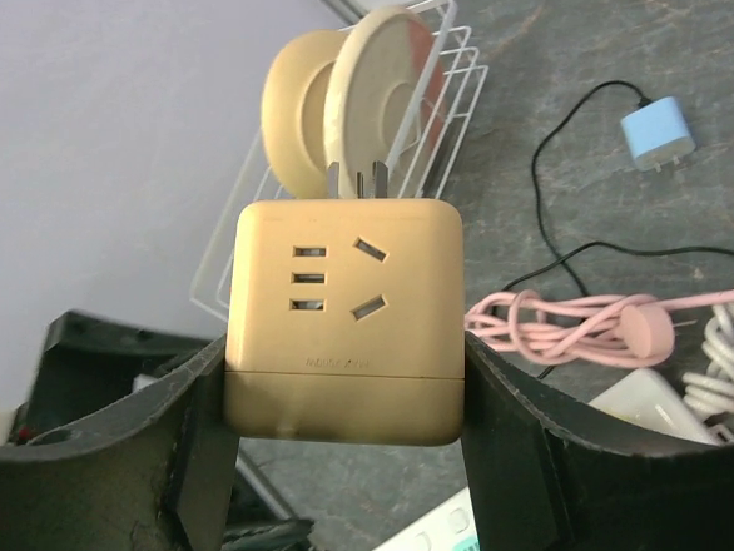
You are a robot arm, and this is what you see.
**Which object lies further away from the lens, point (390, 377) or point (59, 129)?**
point (59, 129)

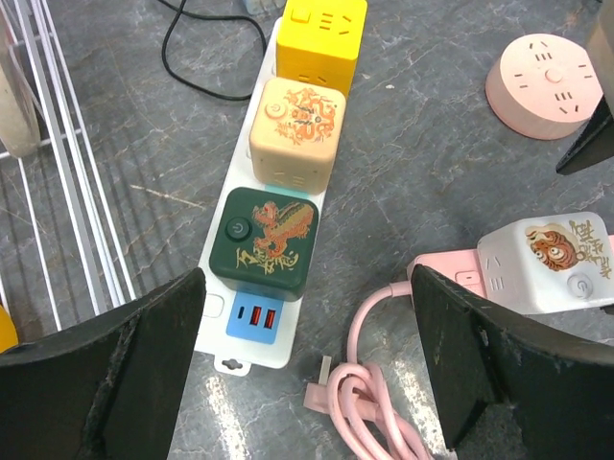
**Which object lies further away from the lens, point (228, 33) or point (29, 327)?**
point (228, 33)

